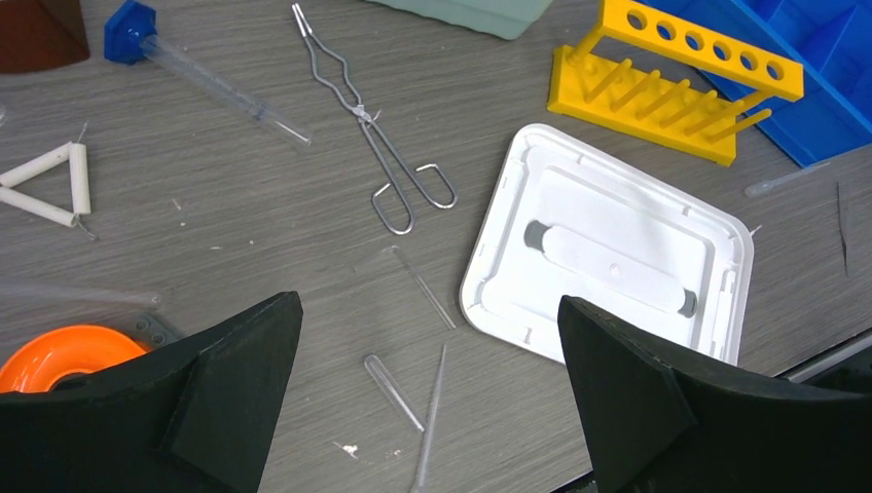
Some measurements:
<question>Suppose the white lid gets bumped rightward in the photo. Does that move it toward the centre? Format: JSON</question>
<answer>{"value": "no"}</answer>
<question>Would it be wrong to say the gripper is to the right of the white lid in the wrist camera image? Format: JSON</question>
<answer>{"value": "yes"}</answer>
